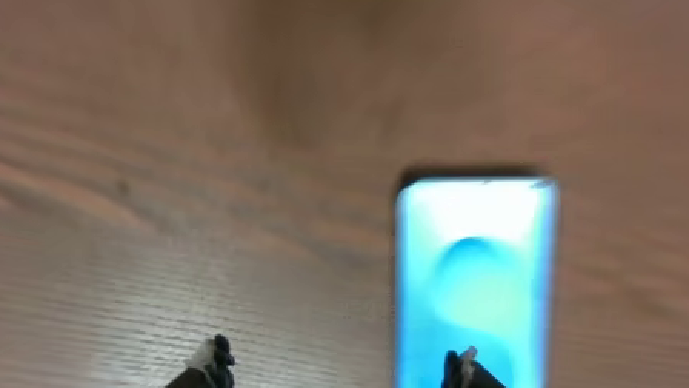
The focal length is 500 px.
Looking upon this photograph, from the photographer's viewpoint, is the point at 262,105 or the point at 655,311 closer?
the point at 262,105

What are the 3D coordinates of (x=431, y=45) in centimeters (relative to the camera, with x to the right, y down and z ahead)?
(4.1, -7.0, 24.0)

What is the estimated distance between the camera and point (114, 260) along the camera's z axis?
0.224 meters

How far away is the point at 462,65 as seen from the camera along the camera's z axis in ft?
0.797

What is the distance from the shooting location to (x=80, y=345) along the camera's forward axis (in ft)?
0.735

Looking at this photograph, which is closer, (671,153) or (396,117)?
(396,117)

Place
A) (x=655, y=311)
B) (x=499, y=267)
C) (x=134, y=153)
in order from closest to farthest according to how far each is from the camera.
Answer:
(x=134, y=153) → (x=499, y=267) → (x=655, y=311)

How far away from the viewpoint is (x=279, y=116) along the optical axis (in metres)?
0.231

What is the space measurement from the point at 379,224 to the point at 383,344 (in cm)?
6.1

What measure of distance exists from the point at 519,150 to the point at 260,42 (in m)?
0.135

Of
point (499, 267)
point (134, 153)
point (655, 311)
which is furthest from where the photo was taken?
point (655, 311)

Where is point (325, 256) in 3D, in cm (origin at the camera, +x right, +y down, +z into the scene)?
(-0.9, 3.0, 23.9)

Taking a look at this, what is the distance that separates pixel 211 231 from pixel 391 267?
8.8cm

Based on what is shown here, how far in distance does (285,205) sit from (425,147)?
73 mm

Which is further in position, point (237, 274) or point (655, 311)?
point (655, 311)

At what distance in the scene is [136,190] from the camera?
0.223 metres

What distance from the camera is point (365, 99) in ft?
0.777

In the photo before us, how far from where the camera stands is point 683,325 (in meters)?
0.275

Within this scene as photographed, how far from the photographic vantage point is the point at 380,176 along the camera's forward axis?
0.241m

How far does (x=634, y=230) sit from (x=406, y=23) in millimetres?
162

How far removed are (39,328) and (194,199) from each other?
91 mm

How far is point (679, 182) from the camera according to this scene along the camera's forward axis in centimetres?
26.7

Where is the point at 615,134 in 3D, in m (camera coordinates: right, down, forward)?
(0.140, -0.031, 0.259)
